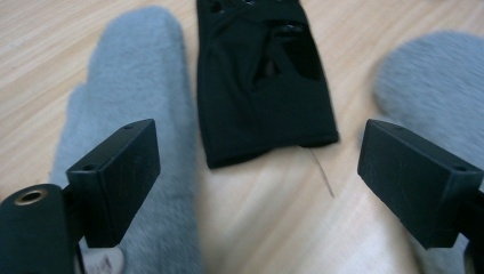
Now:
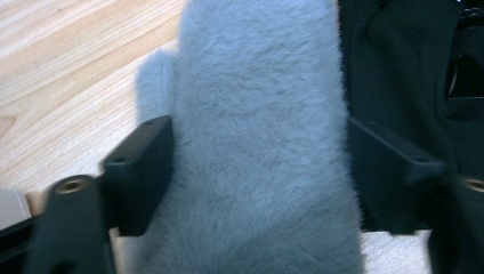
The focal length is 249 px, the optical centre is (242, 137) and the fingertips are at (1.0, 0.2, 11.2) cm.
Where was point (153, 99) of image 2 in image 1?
[72, 116]
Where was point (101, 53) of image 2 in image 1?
[43, 91]
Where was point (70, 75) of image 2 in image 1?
[20, 109]
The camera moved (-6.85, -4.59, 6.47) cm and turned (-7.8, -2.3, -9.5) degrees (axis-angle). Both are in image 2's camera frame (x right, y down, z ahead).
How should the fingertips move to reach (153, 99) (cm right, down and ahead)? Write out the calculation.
In image 1: (72, 116)
Lens distortion: small
Without the rotation = (72, 116) rotated by (7.8, 2.3, 9.5) degrees = (90, 55)
Disparity in x = 90 - 153 = -63 px
Pixels from centre = 90 - 242 = -152 px
Depth = (focal length * move right - pixels from centre * move ahead) / disparity = (249 * (-6.85) - (-152) * 6.47) / (-63) = (-1705.65 - (-983.44)) / (-63) = -722.21 / (-63) = 11.5 cm
Right of the camera = (x - centre x) * depth / focal length = (153 - 242) * 11.5 / 249 = -4.1 cm
Down from the camera = (y - centre y) * depth / focal length = (99 - 137) * 11.5 / 249 = -1.8 cm
From the fingertips = (right, down, depth) - fingertips = (-4.1, -1.8, 11.5) - (1.0, 0.2, 11.2) = (-5.1, -2.0, 0.3) cm
Is that point where the fingertips would close? no
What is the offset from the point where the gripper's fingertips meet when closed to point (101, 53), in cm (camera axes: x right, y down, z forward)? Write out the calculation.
In image 1: (43, 91)
Lens distortion: small
Without the rotation = (43, 91) rotated by (7.8, 2.3, 9.5) degrees = (64, 25)
Disparity in x = 64 - 101 = -37 px
Pixels from centre = 64 - 242 = -178 px
Depth = (focal length * move right - pixels from centre * move ahead) / disparity = (249 * (-6.85) - (-178) * 6.47) / (-37) = (-1705.65 - (-1151.66)) / (-37) = -553.99 / (-37) = 15.0 cm
Right of the camera ~ -8.6 cm
Down from the camera ~ -5.2 cm
From the fingertips = (right, down, depth) - fingertips = (-8.6, -5.2, 15.0) - (1.0, 0.2, 11.2) = (-9.6, -5.4, 3.8) cm
Is that point where the fingertips would close? no
